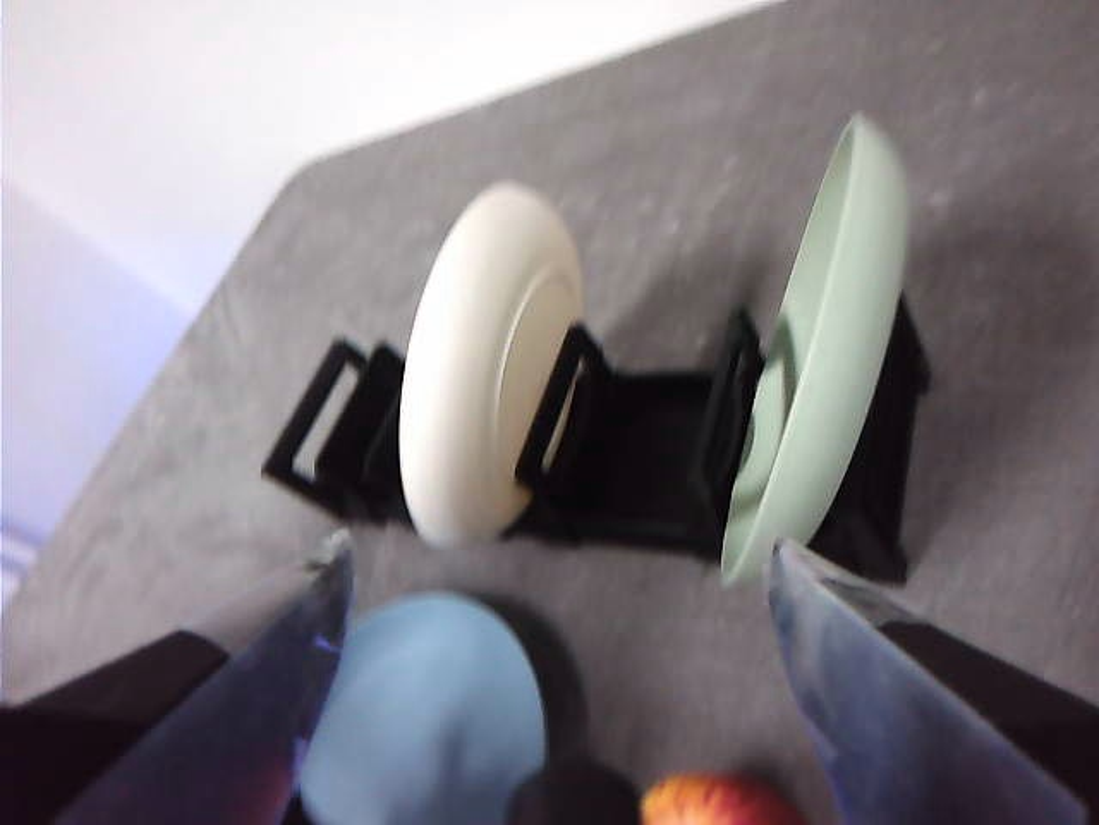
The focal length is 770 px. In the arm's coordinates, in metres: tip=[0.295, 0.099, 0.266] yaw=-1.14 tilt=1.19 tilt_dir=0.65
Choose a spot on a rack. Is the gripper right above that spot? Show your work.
Rack: at (637, 458)
Going straight down, the gripper lands: below the image
Offset right in the image ≈ -0.072 m
Offset up in the image ≈ 0.228 m
Image right, in the arm's axes = (cos(yaw), sin(yaw)) = (cos(-1.14), sin(-1.14)) = (0.418, -0.909)
Image up, in the arm's axes = (-sin(yaw), cos(yaw)) = (0.909, 0.418)
Move = offset right × image right + offset up × image up = -0.072 × (0.418, -0.909) + 0.228 × (0.909, 0.418) = (0.177, 0.161) m
New position = tip + move = (0.295, 0.099) + (0.177, 0.161) = (0.472, 0.260) m
Distance to move = √(0.177² + 0.161²) = 0.239 m
Lined up (within 0.02 m)? 0.239 ≥ 0.02, so no
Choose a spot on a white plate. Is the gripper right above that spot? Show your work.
White plate: at (481, 370)
Going straight down, the gripper lands: below the image
Offset right in the image ≈ -0.090 m
Offset up in the image ≈ 0.178 m
Image right, in the arm's axes = (cos(yaw), sin(yaw)) = (cos(-1.14), sin(-1.14)) = (0.418, -0.909)
Image up, in the arm's axes = (-sin(yaw), cos(yaw)) = (0.909, 0.418)
Move = offset right × image right + offset up × image up = -0.090 × (0.418, -0.909) + 0.178 × (0.909, 0.418) = (0.124, 0.156) m
New position = tip + move = (0.295, 0.099) + (0.124, 0.156) = (0.419, 0.255) m
Distance to move = √(0.124² + 0.156²) = 0.199 m
Lined up (within 0.02 m)? 0.199 ≥ 0.02, so no
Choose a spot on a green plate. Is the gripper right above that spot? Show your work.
Green plate: at (826, 346)
Going straight down, the gripper lands: below the image
Offset right in the image ≈ 0.051 m
Offset up in the image ≈ 0.104 m
Image right, in the arm's axes = (cos(yaw), sin(yaw)) = (cos(-1.14), sin(-1.14)) = (0.418, -0.909)
Image up, in the arm's axes = (-sin(yaw), cos(yaw)) = (0.909, 0.418)
Move = offset right × image right + offset up × image up = 0.051 × (0.418, -0.909) + 0.104 × (0.909, 0.418) = (0.116, -0.003) m
New position = tip + move = (0.295, 0.099) + (0.116, -0.003) = (0.411, 0.096) m
Distance to move = √(0.116² + (-0.003)²) = 0.116 m
Lined up (within 0.02 m)? 0.116 ≥ 0.02, so no
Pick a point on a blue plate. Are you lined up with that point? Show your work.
Blue plate: at (431, 731)
Going straight down, the gripper lands: below the image
Offset right in the image ≈ -0.213 m
Offset up in the image ≈ 0.095 m
Image right, in the arm's axes = (cos(yaw), sin(yaw)) = (cos(-1.14), sin(-1.14)) = (0.418, -0.909)
Image up, in the arm's axes = (-sin(yaw), cos(yaw)) = (0.909, 0.418)
Move = offset right × image right + offset up × image up = -0.213 × (0.418, -0.909) + 0.095 × (0.909, 0.418) = (-0.003, 0.233) m
New position = tip + move = (0.295, 0.099) + (-0.003, 0.233) = (0.292, 0.332) m
Distance to move = √((-0.003)² + 0.233²) = 0.233 m
Lined up (within 0.02 m)? 0.233 ≥ 0.02, so no
